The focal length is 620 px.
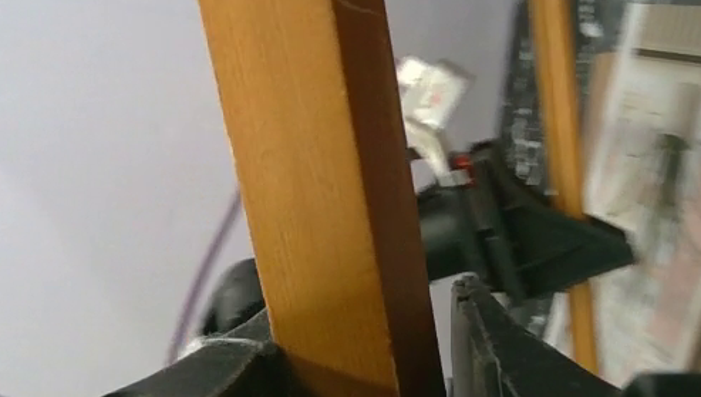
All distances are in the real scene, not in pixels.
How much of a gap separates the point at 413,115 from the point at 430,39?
451 mm

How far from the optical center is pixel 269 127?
0.098 metres

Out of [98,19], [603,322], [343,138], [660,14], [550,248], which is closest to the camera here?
[343,138]

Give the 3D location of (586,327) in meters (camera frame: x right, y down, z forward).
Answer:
(0.156, 0.086, 0.392)

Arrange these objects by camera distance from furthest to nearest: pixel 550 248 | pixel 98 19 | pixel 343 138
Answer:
1. pixel 98 19
2. pixel 550 248
3. pixel 343 138

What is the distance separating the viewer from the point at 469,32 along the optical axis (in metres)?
0.807

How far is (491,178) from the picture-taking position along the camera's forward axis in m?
0.370

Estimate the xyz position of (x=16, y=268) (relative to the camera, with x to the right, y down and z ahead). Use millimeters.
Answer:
(-367, 78, 720)

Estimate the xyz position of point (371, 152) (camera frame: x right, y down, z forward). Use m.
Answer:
(0.004, -0.007, 0.097)

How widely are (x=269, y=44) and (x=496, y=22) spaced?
77.9 centimetres

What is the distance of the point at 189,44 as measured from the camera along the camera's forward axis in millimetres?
724

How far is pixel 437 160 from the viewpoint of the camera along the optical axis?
37.4cm

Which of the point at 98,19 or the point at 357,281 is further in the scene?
the point at 98,19

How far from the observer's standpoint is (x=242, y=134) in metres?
0.100

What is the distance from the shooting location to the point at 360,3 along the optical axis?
94 mm

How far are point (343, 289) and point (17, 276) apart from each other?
28.51 inches

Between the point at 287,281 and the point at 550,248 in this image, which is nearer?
the point at 287,281

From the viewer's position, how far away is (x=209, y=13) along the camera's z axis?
0.096 m

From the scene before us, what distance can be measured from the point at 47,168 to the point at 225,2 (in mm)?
688

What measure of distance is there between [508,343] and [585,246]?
0.991ft

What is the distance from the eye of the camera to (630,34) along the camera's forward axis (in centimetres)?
56.5

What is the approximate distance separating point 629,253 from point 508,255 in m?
0.078

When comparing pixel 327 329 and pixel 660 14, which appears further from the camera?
pixel 660 14
